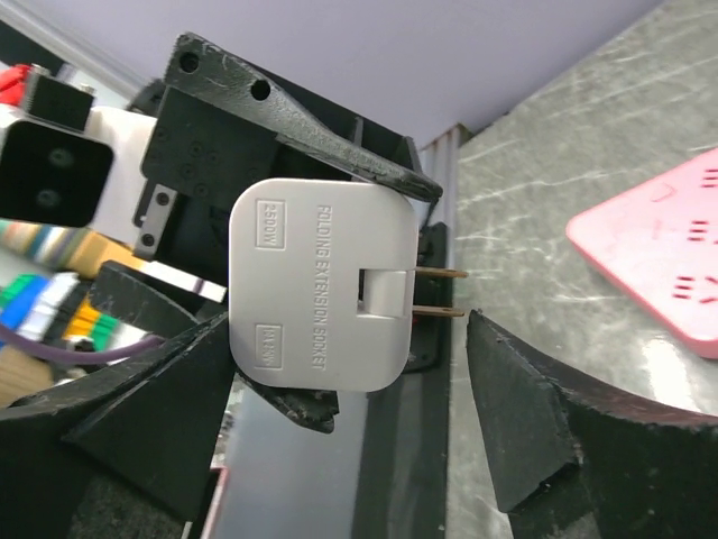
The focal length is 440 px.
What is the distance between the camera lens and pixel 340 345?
0.440ft

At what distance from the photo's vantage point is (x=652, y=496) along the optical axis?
5.5 centimetres

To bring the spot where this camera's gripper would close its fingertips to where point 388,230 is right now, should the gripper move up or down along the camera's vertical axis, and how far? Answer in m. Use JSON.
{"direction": "up", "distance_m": 0.029}

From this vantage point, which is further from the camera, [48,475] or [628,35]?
[628,35]

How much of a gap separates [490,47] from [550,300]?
1.199 ft

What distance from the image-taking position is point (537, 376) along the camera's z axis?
0.292 feet

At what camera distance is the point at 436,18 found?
558 millimetres

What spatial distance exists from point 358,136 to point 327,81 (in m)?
0.535

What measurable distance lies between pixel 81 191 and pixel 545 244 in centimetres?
38.4

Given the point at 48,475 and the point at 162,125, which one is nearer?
the point at 48,475

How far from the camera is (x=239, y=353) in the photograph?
0.136 metres

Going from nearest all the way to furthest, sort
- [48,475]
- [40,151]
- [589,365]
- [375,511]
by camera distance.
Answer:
[48,475] < [40,151] < [589,365] < [375,511]

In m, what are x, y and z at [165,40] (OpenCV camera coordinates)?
(-0.295, -0.330, 0.639)

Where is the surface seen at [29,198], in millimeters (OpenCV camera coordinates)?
(-138, -28, 179)

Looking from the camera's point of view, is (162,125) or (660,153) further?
(660,153)

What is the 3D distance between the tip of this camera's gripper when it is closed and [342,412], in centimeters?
43.3

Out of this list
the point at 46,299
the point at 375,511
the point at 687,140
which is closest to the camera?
the point at 687,140

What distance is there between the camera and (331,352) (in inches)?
5.30

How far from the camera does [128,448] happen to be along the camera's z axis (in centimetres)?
8.1

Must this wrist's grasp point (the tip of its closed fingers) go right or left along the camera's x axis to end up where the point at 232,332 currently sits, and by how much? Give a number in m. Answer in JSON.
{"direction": "left", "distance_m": 0.036}

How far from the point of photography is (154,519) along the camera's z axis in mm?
91

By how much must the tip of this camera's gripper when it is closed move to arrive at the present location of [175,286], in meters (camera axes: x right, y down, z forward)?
(-0.076, -0.010, 0.037)

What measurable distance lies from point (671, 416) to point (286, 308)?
0.097 metres

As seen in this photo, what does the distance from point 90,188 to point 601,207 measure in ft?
1.118

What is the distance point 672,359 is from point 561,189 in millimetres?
211

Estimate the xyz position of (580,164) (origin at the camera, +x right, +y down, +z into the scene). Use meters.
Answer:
(0.217, -0.104, 0.446)

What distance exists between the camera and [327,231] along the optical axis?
0.128m
